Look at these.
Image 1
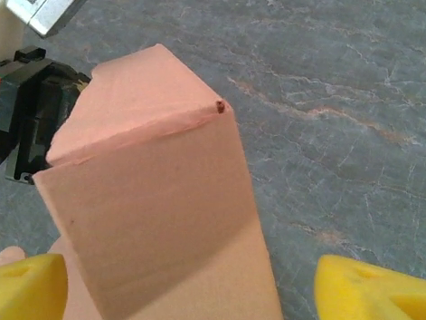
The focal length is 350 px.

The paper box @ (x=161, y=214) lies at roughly 74 mm from the camera.
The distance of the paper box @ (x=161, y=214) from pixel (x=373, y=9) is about 373 mm.
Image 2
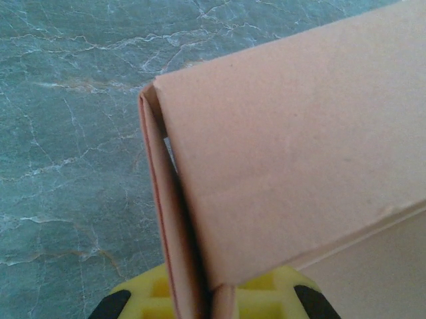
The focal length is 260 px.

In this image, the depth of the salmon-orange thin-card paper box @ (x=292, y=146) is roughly 88 mm.
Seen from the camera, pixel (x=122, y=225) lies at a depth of 155 mm.
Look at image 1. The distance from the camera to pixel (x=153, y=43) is 424 mm.
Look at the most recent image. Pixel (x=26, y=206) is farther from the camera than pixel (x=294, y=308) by 74 mm.
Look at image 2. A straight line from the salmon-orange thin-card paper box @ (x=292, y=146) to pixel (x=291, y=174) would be 10 mm long.
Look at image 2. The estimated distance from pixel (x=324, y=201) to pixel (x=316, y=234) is 11 mm.
